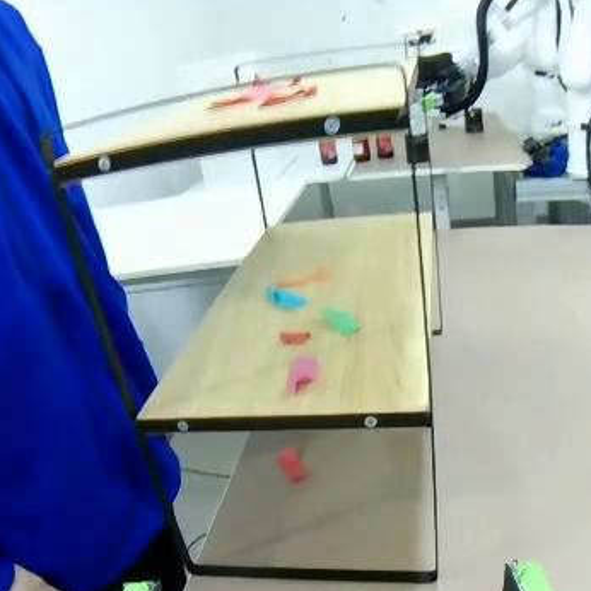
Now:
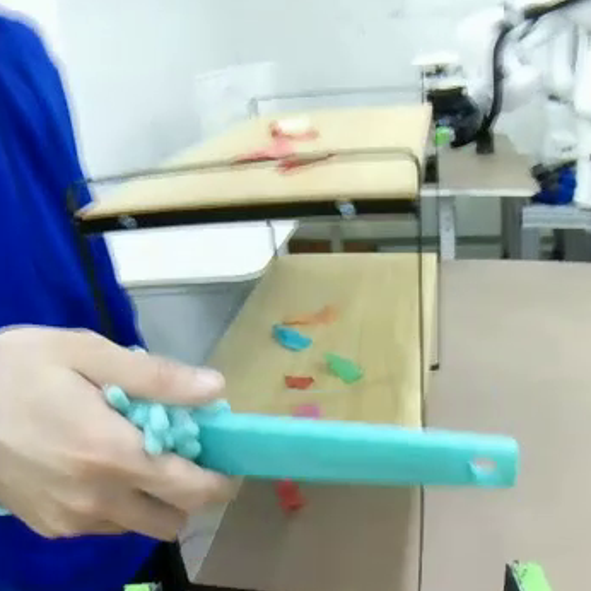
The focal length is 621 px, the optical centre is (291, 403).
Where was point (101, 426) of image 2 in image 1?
moved
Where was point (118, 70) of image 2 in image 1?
[100, 73]
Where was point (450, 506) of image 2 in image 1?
[461, 466]
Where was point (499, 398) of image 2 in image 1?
[506, 358]
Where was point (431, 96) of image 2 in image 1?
[416, 60]
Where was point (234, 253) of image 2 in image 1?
[226, 240]
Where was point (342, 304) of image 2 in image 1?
[336, 264]
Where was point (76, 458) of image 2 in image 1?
moved
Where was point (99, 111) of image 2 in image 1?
[83, 115]
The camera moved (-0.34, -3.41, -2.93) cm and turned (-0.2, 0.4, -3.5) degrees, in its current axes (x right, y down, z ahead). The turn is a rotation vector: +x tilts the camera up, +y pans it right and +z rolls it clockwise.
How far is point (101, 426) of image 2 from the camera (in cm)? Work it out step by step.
Match in image 1: it moved, so can't triangulate
Estimated depth ≈ 24.4 cm
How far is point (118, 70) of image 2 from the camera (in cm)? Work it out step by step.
Match in image 1: (100, 73)
Lens distortion: too large to triangulate
Estimated depth ≈ 205.7 cm
